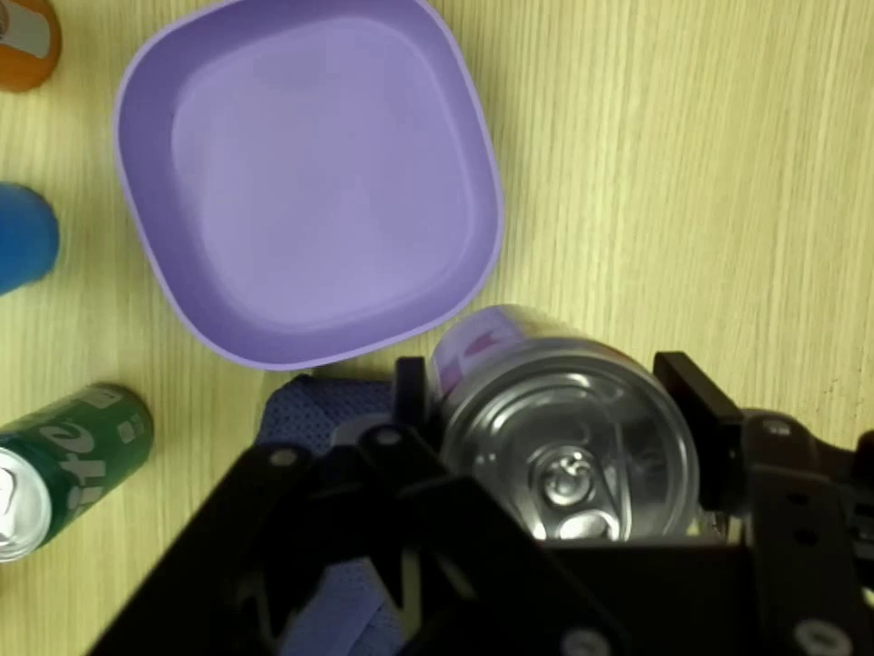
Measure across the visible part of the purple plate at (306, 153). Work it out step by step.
Actual size: about 18.3 cm
Opposite edges: (137, 226), (483, 120)
Size in pixels = sqrt((483 - 137)^2 + (226 - 120)^2) = 362 px
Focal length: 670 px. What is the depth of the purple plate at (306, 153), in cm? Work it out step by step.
Depth = focal length * actual size / size in pixels = 670 * 18.3 / 362 = 33.9 cm
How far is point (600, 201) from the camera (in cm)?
35.8
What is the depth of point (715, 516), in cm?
13.9
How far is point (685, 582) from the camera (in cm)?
9.1
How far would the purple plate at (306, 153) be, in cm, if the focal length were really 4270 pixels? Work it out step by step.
Depth = focal length * actual size / size in pixels = 4270 * 18.3 / 362 = 215.9 cm
